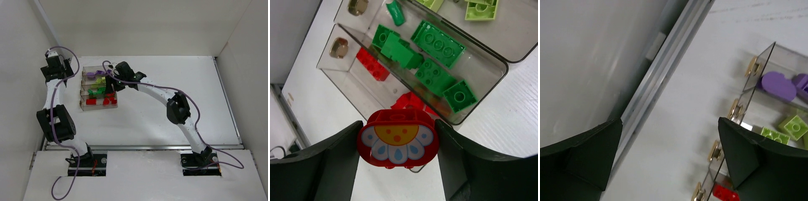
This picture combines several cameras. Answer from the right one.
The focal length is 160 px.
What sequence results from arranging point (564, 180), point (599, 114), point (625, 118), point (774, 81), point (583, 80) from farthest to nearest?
point (625, 118), point (599, 114), point (774, 81), point (583, 80), point (564, 180)

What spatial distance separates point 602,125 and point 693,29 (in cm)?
29.1

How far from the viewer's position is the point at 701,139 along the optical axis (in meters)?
0.316

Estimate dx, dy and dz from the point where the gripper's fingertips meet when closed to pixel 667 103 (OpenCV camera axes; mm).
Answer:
(-10, -16, 178)

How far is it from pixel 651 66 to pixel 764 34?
241 millimetres

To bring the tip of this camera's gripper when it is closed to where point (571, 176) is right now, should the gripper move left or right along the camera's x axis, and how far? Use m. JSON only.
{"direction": "left", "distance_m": 0.046}

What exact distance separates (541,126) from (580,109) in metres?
0.061

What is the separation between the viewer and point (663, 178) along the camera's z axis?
0.317m

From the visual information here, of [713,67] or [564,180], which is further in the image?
[713,67]

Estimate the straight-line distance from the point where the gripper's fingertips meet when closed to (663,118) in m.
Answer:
0.178

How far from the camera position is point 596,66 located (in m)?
0.268

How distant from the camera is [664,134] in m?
0.323

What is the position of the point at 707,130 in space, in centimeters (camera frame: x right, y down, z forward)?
(6.3, 5.4, 31.6)

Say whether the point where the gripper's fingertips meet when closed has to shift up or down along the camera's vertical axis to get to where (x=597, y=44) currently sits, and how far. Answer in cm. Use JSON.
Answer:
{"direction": "up", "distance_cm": 10.7}

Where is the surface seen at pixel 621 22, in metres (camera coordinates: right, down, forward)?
(-0.094, -0.139, 0.282)

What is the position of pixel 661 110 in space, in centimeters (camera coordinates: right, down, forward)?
(-2.8, 1.6, 32.8)

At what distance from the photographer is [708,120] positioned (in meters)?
0.318

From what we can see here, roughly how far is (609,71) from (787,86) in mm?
319

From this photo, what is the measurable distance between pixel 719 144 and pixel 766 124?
10.4cm

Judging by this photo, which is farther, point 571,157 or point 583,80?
point 583,80

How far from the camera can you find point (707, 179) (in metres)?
0.294

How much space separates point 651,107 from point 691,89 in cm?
8.8

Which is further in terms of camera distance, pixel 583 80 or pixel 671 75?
pixel 671 75

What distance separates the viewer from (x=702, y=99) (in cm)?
32.2

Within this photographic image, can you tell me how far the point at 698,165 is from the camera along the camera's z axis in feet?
1.027

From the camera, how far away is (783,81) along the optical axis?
28.0 cm

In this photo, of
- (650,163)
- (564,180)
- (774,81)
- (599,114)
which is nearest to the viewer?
(564,180)
